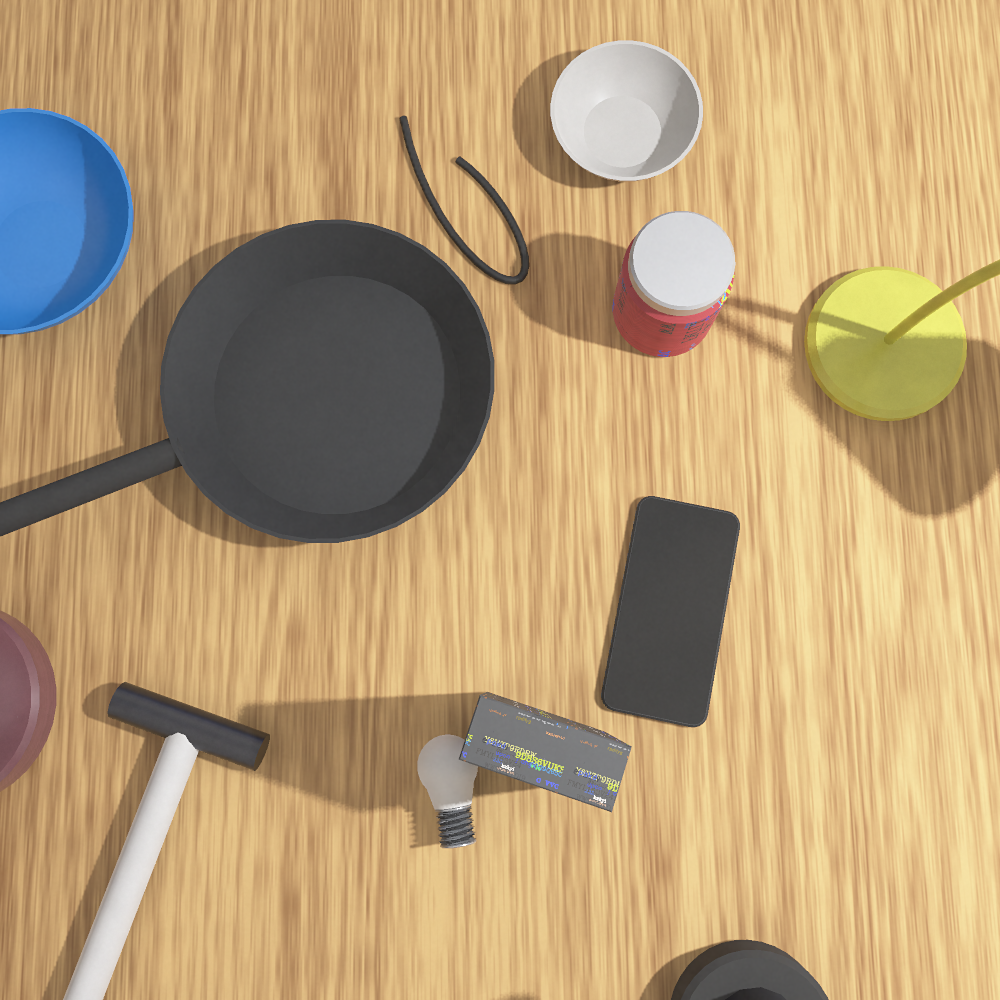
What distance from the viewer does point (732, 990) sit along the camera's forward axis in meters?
0.68

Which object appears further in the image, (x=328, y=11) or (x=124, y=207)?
(x=328, y=11)

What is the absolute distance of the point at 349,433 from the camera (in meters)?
0.78

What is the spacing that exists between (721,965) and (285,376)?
51.4 centimetres

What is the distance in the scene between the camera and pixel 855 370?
0.77 metres

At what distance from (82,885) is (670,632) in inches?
17.73

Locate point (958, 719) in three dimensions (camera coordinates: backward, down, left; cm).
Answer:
(-74.1, 15.6, -32.6)

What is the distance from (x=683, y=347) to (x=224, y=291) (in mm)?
342

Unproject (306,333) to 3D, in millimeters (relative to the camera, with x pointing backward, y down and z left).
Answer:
(-792, -127, 147)

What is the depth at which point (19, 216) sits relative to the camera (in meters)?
0.81

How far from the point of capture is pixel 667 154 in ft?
2.64

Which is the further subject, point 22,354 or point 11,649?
point 22,354

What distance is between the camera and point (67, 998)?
2.280ft

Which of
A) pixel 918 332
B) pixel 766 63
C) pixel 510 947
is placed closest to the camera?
pixel 510 947

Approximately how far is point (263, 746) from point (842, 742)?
0.41 meters

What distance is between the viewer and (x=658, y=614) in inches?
29.46

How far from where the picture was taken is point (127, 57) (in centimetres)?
83.9
